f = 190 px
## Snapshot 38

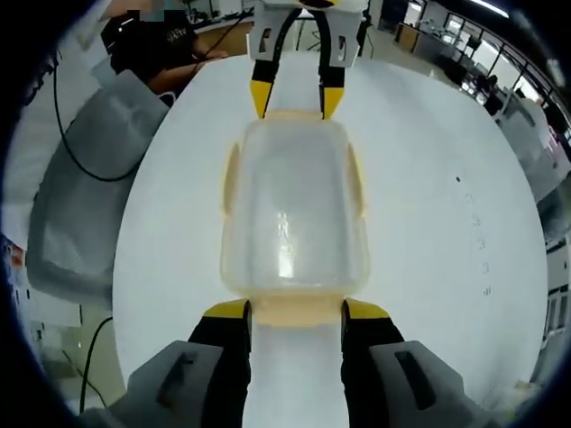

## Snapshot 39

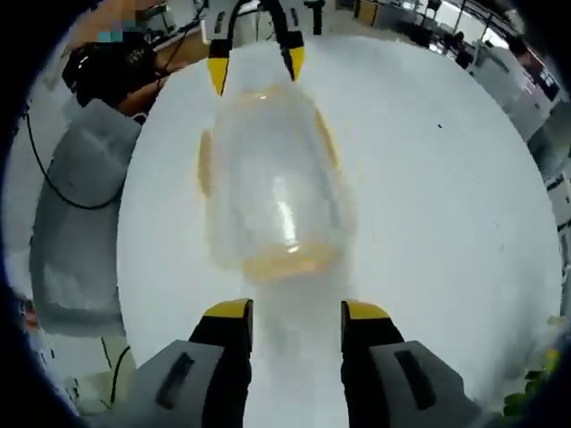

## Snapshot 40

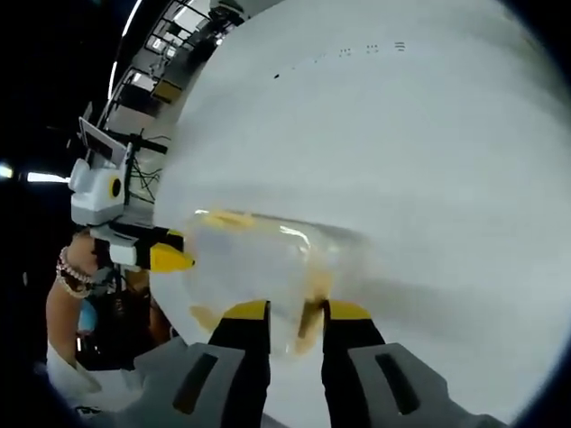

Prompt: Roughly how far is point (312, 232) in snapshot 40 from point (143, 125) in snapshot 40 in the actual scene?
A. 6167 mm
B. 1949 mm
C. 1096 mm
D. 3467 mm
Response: A

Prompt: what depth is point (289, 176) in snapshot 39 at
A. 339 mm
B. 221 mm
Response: B

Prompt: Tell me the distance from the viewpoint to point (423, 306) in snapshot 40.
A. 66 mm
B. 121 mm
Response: B

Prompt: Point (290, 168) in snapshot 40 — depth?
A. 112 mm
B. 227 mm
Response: B

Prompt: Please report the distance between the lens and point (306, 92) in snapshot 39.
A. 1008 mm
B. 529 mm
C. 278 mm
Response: C

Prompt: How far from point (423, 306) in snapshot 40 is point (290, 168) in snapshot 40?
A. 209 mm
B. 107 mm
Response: A

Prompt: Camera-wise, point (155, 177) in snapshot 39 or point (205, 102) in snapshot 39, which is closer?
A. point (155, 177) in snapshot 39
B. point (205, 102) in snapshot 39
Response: A

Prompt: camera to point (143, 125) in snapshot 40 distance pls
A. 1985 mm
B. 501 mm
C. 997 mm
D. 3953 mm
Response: D

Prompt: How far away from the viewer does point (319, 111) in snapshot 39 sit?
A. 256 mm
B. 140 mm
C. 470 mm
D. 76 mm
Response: A

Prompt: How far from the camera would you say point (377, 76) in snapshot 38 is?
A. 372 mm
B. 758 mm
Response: A

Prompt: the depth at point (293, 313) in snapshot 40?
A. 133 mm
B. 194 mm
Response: B

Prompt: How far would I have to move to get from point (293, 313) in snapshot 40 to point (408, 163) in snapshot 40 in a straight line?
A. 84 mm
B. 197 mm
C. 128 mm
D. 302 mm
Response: B

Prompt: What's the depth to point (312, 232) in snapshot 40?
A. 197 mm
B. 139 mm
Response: A

